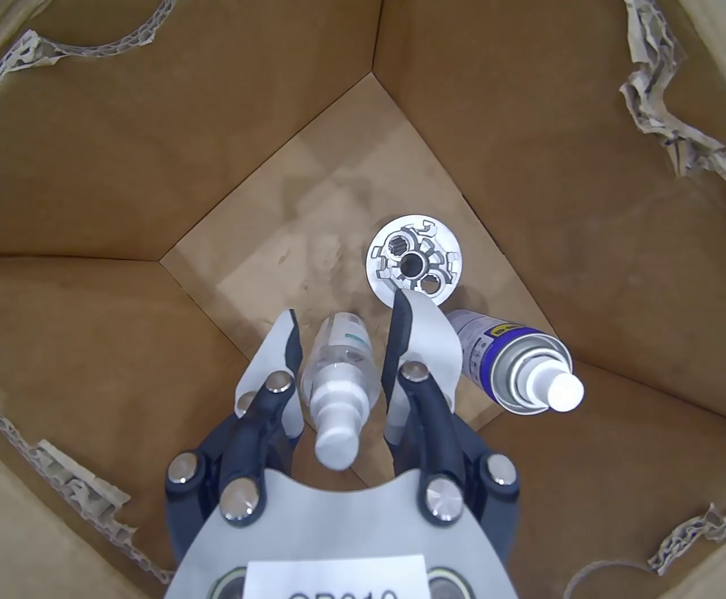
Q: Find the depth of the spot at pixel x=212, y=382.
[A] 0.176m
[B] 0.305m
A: A
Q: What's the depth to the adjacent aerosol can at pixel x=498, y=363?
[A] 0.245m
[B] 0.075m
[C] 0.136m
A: C
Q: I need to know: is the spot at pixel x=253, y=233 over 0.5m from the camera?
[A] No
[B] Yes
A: A
